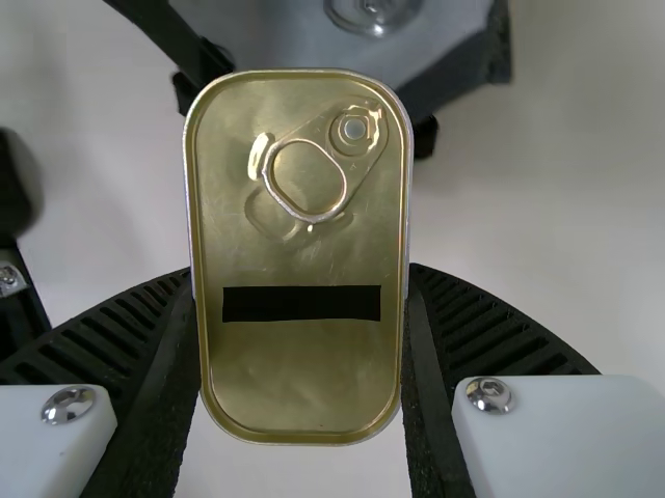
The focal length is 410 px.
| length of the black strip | 1.5 in |
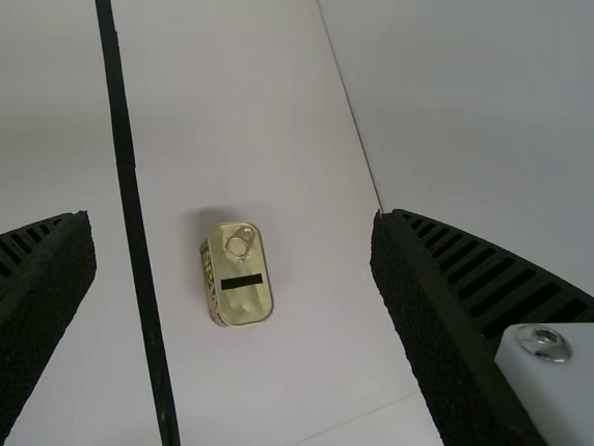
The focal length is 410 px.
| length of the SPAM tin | 3.9 in |
